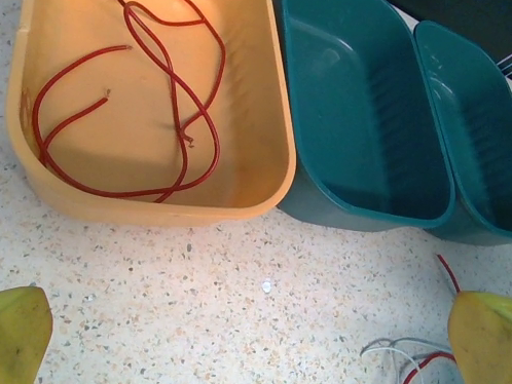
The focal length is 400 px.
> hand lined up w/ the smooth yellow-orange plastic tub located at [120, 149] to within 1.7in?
no
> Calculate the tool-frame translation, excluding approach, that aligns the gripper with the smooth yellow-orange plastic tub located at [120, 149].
3.4in left; 1.5in down
